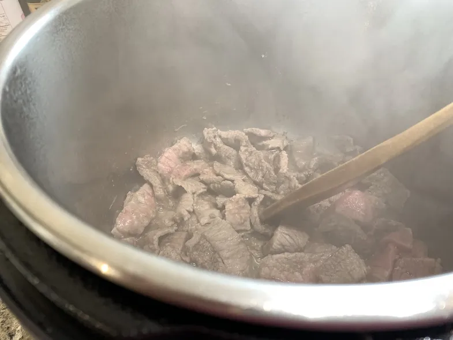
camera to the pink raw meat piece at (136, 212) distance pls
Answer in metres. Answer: About 0.362 m
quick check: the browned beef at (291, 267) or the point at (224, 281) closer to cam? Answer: The point at (224, 281)
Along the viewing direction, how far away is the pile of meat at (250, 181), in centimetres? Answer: About 38.5 cm
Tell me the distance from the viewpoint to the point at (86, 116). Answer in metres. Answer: About 0.338 m
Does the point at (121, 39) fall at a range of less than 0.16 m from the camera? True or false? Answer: False
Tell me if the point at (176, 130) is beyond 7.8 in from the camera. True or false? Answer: True
